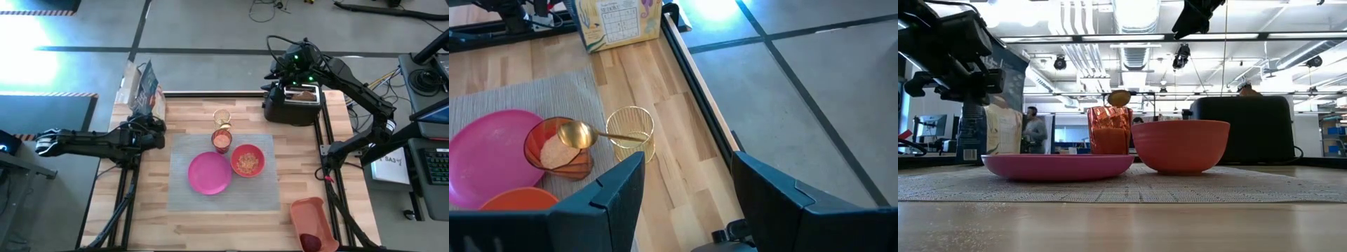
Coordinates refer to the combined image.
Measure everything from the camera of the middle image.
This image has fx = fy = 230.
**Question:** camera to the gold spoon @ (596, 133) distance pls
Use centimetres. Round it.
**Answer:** Around 34 centimetres.

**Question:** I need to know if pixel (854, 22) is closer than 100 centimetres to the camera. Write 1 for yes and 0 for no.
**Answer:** 0

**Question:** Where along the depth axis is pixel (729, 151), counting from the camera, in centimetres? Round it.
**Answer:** Around 48 centimetres.

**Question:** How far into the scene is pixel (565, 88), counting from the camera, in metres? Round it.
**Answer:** Around 0.53 metres.

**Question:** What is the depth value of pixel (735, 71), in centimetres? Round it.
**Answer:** Around 170 centimetres.

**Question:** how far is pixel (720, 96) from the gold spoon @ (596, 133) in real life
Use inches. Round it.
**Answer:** Around 53 inches.

